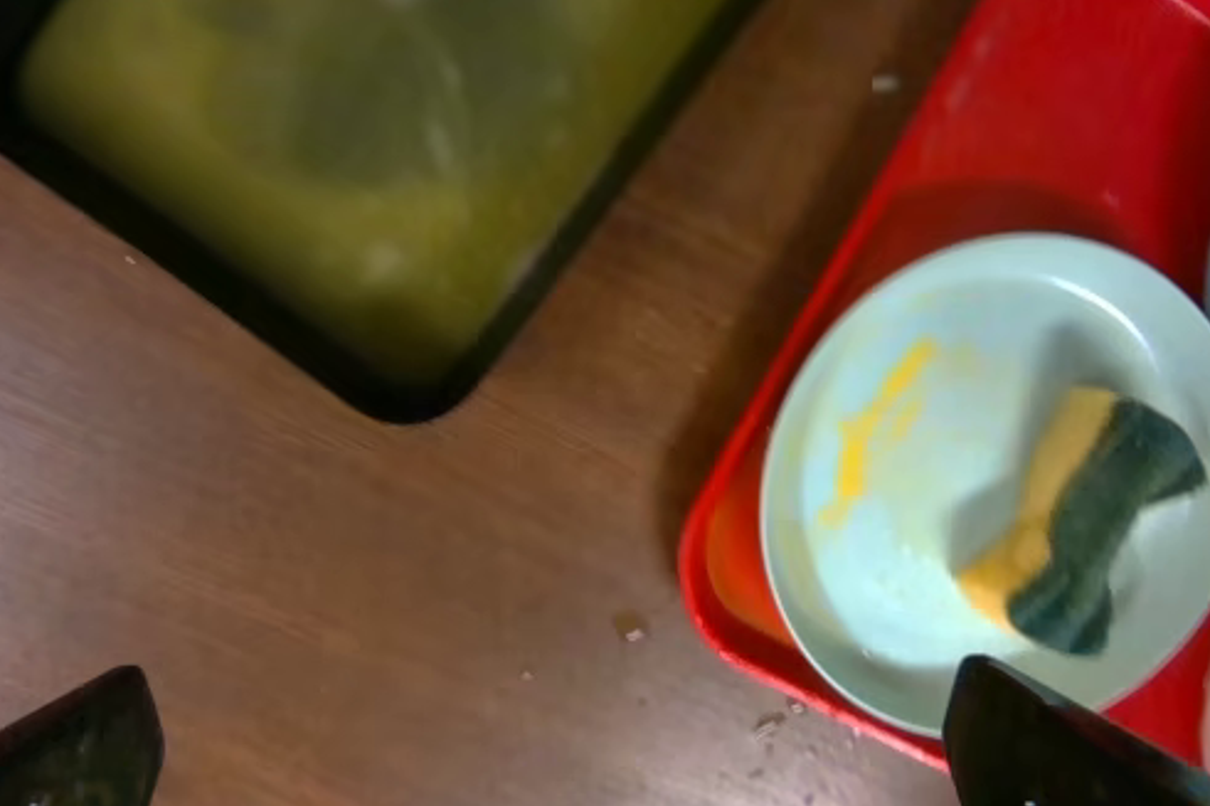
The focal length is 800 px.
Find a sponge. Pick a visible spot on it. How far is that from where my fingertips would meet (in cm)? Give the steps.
Where the fingertips would meet: pixel (550, 707), depth ~ 9.5 cm
Sponge: pixel (1112, 462), depth ~ 28.2 cm
Ahead = object depth - fingertip depth = 28.2 - 9.5 = 18.7 cm
Right of the fingertips ~ 19.8 cm
Down from the fingertips ~ -2.0 cm
Straight-line distance = sqrt(ahead**2 + right**2 + down**2) = sqrt(18.7**2 + 19.8**2 + (-2.0)**2) = 27.3 cm
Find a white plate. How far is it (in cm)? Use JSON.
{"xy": [1041, 311], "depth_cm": 29.8}
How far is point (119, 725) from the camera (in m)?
0.087
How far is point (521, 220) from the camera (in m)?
0.277
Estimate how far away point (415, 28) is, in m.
0.265
